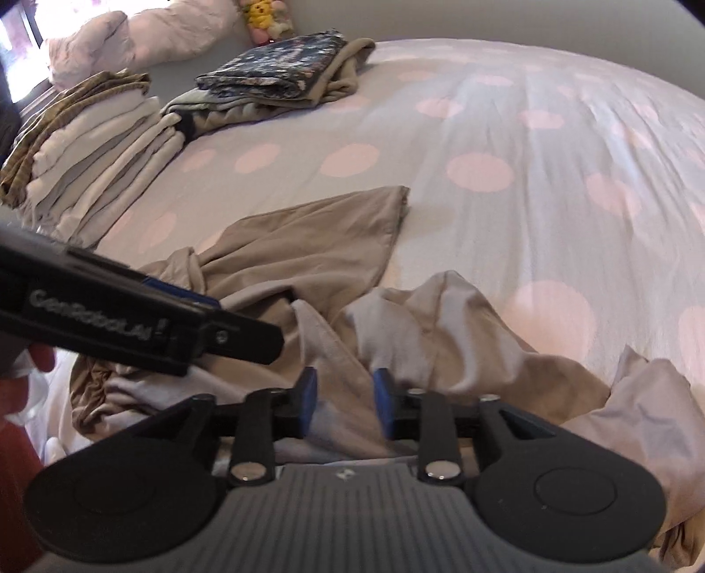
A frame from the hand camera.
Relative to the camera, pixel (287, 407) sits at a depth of 9 cm.
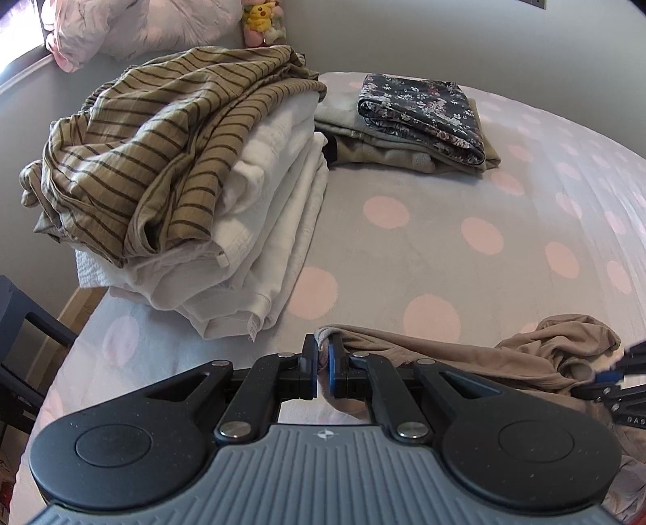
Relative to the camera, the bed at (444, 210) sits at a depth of 44 cm.
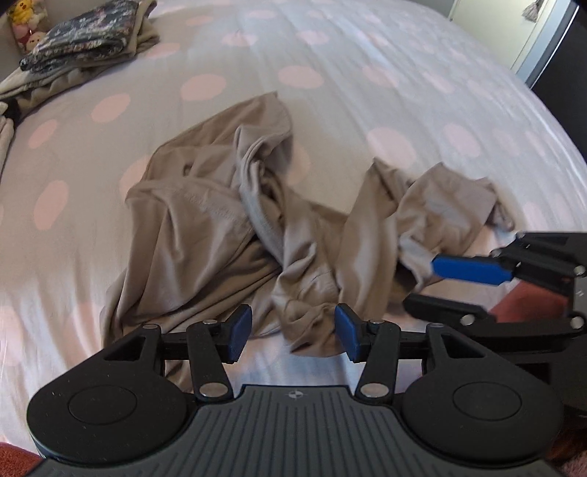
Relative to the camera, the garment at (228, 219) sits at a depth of 20 cm.
